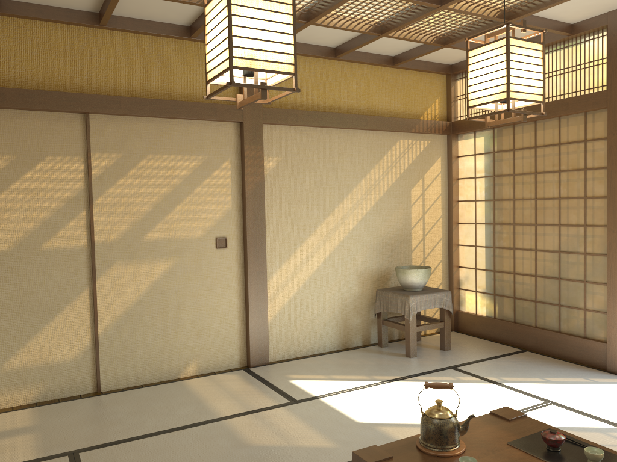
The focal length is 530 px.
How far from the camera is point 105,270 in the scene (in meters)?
4.30

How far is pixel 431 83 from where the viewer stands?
590cm

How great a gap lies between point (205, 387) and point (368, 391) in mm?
1320

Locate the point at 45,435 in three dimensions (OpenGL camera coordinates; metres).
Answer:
(-1.71, -1.33, -3.47)

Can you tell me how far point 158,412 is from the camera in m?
3.81

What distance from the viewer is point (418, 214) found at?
5.87 meters

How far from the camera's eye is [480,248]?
580 centimetres

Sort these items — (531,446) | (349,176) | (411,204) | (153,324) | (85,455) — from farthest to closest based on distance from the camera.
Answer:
(411,204) → (349,176) → (153,324) → (85,455) → (531,446)

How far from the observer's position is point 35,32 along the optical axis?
4003 millimetres

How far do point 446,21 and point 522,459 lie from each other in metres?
3.45

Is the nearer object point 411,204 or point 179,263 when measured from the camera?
point 179,263

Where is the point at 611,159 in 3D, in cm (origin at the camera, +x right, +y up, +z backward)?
(250, 59, -441)

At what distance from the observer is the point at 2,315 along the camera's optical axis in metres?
3.98

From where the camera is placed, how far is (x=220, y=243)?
4.77 metres

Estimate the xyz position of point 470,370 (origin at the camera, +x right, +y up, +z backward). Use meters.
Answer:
(1.40, -1.21, -4.61)

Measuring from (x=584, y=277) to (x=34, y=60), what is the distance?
4876 millimetres

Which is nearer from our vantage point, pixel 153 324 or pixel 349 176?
pixel 153 324

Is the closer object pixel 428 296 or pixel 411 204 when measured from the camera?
pixel 428 296

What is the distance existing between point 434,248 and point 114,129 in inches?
141

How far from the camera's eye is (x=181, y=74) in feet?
14.9

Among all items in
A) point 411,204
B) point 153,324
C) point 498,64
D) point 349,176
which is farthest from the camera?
point 411,204

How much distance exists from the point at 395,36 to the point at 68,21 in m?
2.64

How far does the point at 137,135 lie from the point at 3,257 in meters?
1.37
